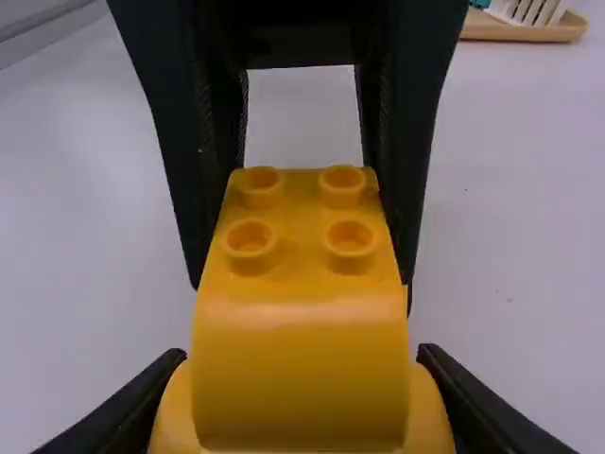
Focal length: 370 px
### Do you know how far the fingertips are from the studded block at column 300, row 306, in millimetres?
43 mm

